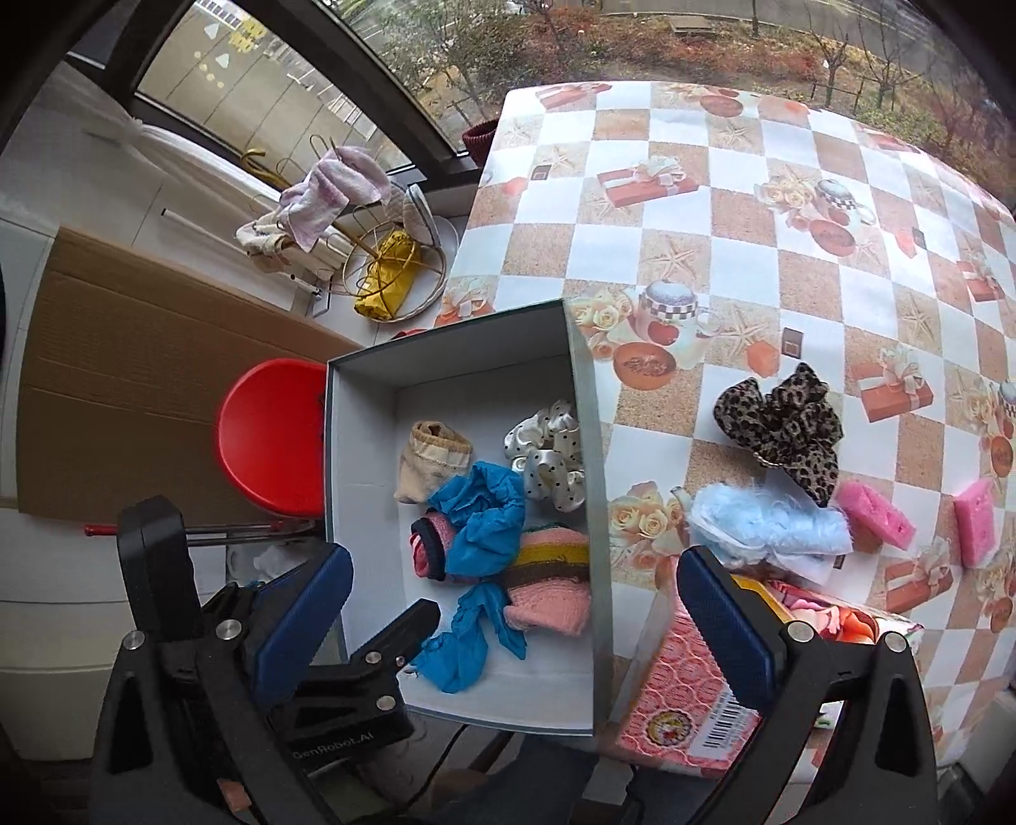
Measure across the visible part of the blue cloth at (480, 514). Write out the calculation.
Actual span ≈ 8.0 cm
Endpoints: (470, 470), (495, 574)
Apparent span = √((495 − 470)² + (574 − 470)²) = 107 px
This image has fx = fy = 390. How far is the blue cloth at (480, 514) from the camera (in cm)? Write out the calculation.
Depth = focal length × actual span / apparent span = 390 × 8.0 / 107 = 29.2 cm
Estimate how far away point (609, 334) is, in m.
0.32
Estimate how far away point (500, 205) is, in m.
0.38
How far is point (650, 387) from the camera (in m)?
0.30
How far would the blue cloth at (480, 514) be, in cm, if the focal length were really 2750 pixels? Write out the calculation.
Depth = focal length × actual span / apparent span = 2750 × 8.0 / 107 = 205.6 cm
